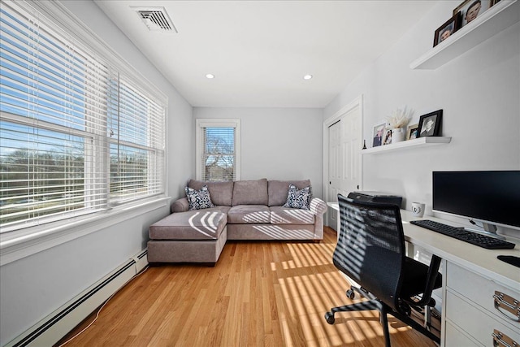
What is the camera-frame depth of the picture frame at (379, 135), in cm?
250.4
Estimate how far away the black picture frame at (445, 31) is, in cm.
151.8
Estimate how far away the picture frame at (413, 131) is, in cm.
195.1
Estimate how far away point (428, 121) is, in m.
1.758
